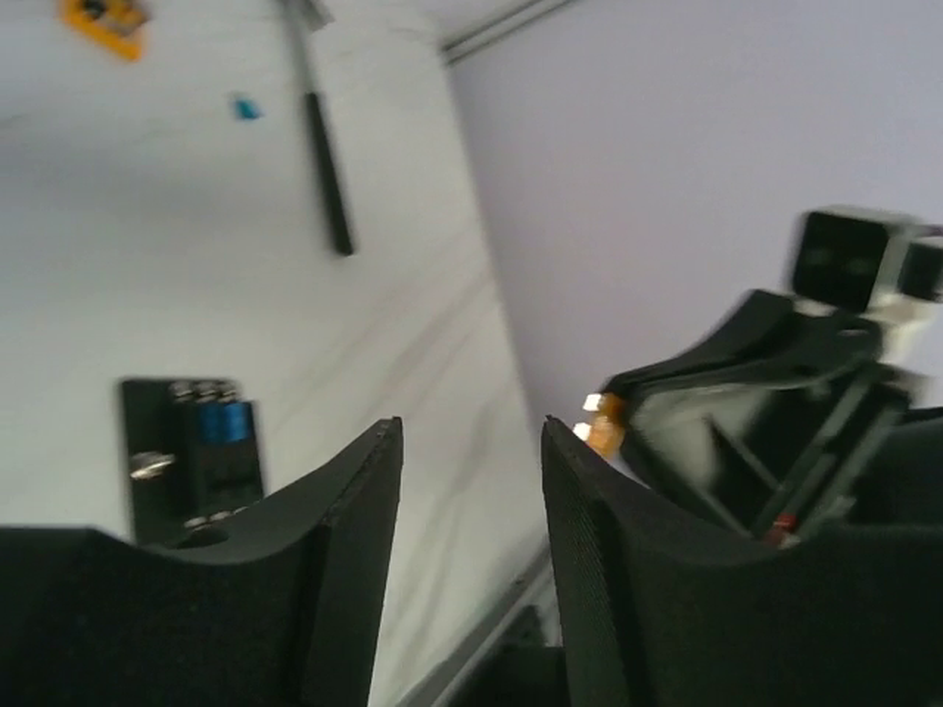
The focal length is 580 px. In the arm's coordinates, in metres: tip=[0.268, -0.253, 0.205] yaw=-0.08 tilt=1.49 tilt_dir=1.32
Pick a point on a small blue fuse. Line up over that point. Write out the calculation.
Small blue fuse: pixel (233, 411)
Where the gripper would land: (22, 513)
Offset right in the picture ≈ 0.068 m
Offset up in the picture ≈ 0.065 m
Picture right, in the arm's axes = (cos(yaw), sin(yaw)) = (cos(-0.08), sin(-0.08)) = (0.997, -0.080)
Picture up, in the arm's axes = (-sin(yaw), cos(yaw)) = (0.080, 0.997)
Move = offset right * picture right + offset up * picture up = 0.068 * (0.997, -0.080) + 0.065 * (0.080, 0.997) = (0.073, 0.059) m
Target = tip + move = (0.268, -0.253) + (0.073, 0.059) = (0.341, -0.194) m
Distance to move = sqrt(0.073^2 + 0.059^2) = 0.094 m
Lined up before moving (within 0.02 m)? 0.094 >= 0.02, so no
